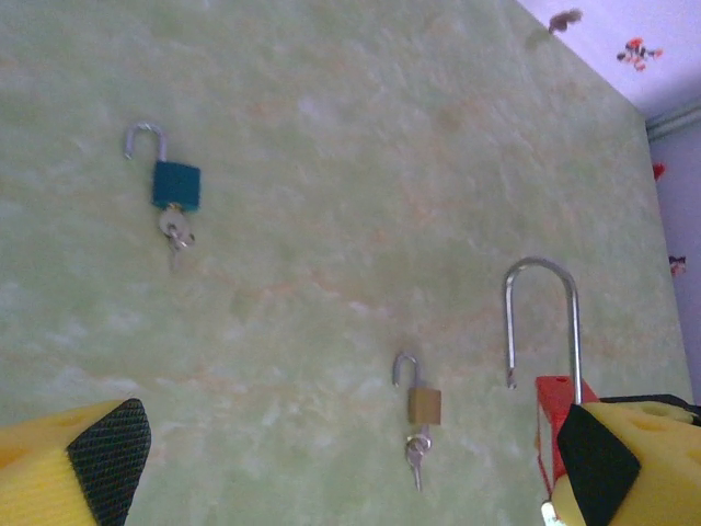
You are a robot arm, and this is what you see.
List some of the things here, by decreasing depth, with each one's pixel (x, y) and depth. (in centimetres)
1. brass padlock: [424, 407], 30.3 cm
2. teal padlock: [175, 186], 23.8 cm

